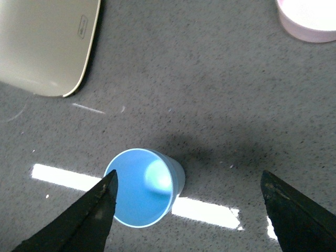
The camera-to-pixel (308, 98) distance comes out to 26.4 centimetres.
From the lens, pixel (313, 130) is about 25.4 centimetres away.
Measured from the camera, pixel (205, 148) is 28.7 centimetres away.
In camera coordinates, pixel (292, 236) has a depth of 7.9 centimetres.
